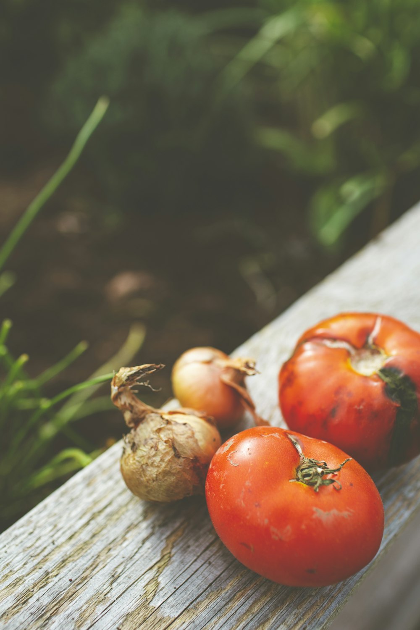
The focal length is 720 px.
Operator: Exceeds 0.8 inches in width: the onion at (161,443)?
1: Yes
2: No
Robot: 1
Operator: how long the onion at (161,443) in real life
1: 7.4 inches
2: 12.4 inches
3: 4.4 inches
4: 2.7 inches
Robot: 4
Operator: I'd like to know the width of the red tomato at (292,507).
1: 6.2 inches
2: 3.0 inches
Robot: 2
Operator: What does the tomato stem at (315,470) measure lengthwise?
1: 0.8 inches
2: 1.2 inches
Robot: 2
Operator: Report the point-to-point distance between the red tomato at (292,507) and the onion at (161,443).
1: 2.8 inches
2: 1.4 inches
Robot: 1
